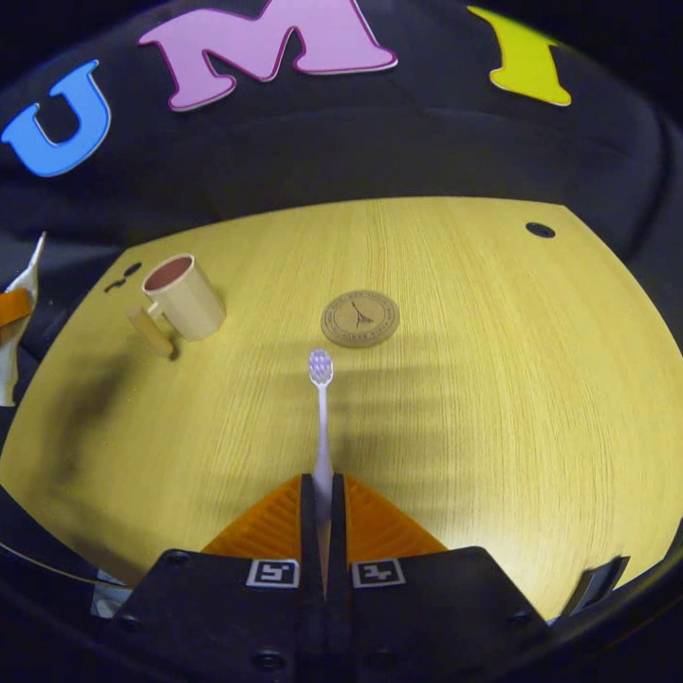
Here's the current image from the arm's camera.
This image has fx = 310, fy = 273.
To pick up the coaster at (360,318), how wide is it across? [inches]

3.5 in

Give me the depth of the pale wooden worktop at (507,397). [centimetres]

24.3 cm

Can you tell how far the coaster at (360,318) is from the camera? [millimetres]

345 mm

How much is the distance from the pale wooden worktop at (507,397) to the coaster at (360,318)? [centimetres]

18.9 cm

